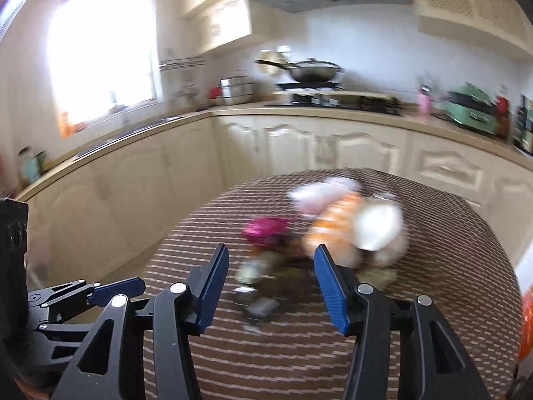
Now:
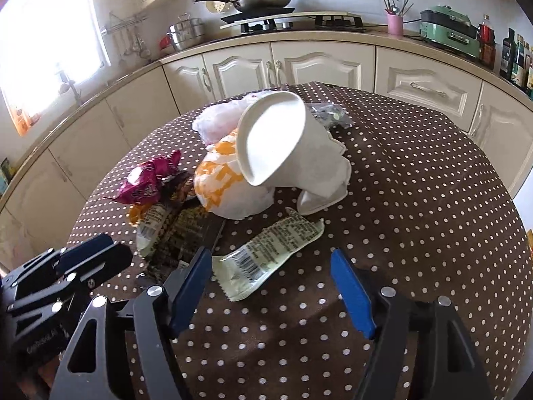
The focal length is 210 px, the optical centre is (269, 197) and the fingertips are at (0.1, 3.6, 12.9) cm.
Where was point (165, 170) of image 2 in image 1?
[282, 228]
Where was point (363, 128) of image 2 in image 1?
[408, 211]
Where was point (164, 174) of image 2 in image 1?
[280, 231]
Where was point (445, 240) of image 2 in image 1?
[459, 289]
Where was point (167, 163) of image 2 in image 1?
[284, 224]
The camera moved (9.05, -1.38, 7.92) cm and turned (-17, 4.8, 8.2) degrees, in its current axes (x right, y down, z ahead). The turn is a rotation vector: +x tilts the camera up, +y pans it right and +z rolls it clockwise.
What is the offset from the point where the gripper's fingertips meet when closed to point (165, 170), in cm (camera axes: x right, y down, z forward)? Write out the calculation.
In image 1: (282, 228)
Lens distortion: too large to triangulate
Depth ≈ 16.9 cm
Right of the camera ≈ -9.2 cm
Down from the camera ≈ -2.4 cm
From the fingertips = (right, down, depth) - fingertips = (-9.2, -2.4, 16.9) - (0.1, 3.6, 12.9) = (-9.3, -6.0, 4.0) cm
Between the fingers? no
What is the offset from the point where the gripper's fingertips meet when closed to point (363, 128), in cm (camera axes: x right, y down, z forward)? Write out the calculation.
In image 1: (408, 211)
Lens distortion: too large to triangulate
Depth ≈ 21.7 cm
Right of the camera ≈ 10.9 cm
Down from the camera ≈ -8.0 cm
From the fingertips = (right, down, depth) - fingertips = (10.9, -8.0, 21.7) - (0.1, 3.6, 12.9) = (10.8, -11.6, 8.8) cm
Between the fingers? no
